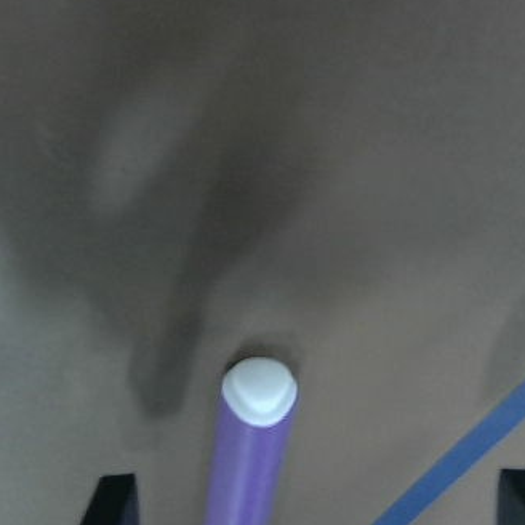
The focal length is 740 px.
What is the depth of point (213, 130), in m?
0.120
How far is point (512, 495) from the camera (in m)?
0.139
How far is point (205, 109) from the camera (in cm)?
11.7
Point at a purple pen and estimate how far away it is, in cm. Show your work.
Position in the image: (258, 388)
Endpoints: (210, 484), (274, 492)
Span in pixels = sqrt((274 - 210)**2 + (492 - 484)**2) = 64 px
Actual span ~ 1.4 cm
Depth = focal length * actual span / span in pixels = 740 * 1.4 / 64 = 16.2 cm
